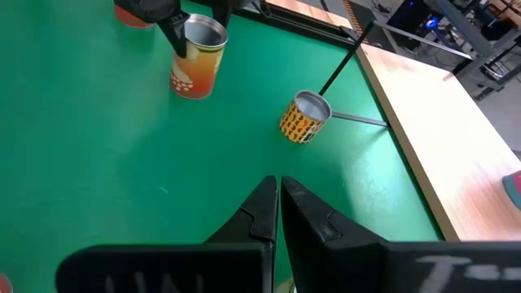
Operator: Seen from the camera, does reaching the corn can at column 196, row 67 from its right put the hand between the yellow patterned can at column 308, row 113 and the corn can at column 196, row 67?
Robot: yes
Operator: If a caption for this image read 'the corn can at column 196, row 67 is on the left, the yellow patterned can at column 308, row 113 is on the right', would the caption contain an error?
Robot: no
